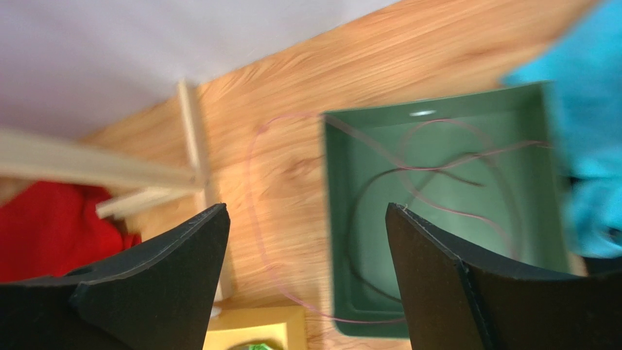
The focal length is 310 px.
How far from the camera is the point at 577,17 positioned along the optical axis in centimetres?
29.3

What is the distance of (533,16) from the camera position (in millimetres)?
304

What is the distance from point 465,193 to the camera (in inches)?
11.90

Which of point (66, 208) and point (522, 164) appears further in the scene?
point (66, 208)

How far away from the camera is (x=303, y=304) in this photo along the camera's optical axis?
0.337m

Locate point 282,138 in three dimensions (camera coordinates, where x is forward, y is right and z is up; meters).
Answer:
(0.368, -0.029, 0.041)

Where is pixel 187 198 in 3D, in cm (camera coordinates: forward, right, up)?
(39.6, -15.2, -3.1)

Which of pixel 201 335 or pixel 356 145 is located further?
pixel 356 145

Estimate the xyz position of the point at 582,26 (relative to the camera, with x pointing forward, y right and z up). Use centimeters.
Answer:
(27.0, 23.9, 12.9)

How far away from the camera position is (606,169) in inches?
9.18

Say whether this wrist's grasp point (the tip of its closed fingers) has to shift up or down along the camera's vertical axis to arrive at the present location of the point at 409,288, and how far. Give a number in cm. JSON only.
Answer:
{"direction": "down", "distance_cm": 2.4}

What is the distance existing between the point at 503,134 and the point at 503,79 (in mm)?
56

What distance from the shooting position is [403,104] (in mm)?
269

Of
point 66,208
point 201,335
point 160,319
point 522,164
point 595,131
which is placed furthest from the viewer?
point 66,208

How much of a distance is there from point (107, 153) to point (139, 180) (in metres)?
0.037

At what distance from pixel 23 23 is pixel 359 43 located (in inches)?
12.40

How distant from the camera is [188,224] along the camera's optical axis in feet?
0.364

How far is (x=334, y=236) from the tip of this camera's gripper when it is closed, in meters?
0.153

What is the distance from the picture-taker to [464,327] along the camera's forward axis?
7.3cm

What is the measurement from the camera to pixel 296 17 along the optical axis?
33.4 cm

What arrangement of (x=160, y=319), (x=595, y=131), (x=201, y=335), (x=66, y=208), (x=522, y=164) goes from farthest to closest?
(x=66, y=208)
(x=522, y=164)
(x=595, y=131)
(x=201, y=335)
(x=160, y=319)

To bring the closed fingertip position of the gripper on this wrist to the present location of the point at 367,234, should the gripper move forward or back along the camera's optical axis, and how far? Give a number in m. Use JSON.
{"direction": "forward", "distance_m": 0.176}

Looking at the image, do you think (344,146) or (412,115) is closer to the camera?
(412,115)

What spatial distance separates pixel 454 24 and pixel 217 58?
26.5cm

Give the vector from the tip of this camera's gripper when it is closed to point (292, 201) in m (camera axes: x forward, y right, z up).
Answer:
(0.205, -0.016, -0.014)

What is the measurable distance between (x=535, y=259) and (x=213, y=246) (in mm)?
290

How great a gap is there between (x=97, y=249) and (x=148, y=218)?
6.8 cm
